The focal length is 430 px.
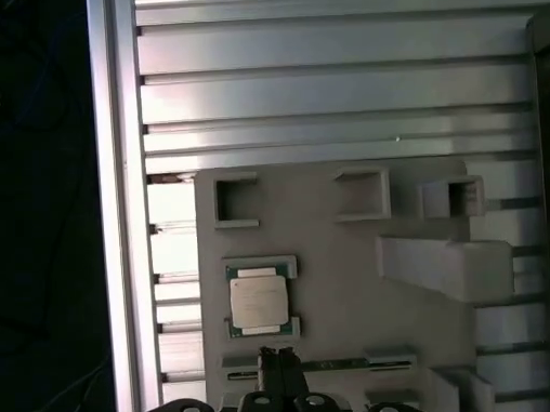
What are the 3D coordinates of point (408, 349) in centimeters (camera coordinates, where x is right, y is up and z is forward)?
(10.4, -11.3, 33.4)

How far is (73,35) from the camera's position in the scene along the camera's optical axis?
1146 mm

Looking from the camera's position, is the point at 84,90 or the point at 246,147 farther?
the point at 84,90

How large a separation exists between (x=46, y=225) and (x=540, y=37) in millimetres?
1127

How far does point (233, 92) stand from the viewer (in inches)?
13.43

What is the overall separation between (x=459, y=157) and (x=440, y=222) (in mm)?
56

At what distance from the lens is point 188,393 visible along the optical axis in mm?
327

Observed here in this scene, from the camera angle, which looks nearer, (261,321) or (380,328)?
(261,321)

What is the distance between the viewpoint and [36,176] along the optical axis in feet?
3.642

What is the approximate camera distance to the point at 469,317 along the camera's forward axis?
1.122 feet

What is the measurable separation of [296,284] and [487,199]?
0.557 ft

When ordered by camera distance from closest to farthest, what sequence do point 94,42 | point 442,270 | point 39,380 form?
point 442,270 → point 94,42 → point 39,380

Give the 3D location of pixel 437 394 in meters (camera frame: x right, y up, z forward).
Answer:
(0.123, -0.142, 0.320)

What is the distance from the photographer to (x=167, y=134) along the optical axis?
0.337 m

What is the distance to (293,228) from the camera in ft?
1.093

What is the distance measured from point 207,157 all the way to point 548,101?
0.875ft

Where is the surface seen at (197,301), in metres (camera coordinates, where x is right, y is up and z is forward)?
(-0.061, -0.075, 0.332)

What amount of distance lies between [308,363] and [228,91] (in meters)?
0.221

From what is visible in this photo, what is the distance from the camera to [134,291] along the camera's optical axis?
0.329 m

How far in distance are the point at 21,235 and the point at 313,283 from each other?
3.399 feet

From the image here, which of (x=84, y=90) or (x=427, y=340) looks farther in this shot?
(x=84, y=90)

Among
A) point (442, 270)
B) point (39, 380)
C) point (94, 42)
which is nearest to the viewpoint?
point (442, 270)

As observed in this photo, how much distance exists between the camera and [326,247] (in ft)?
1.097
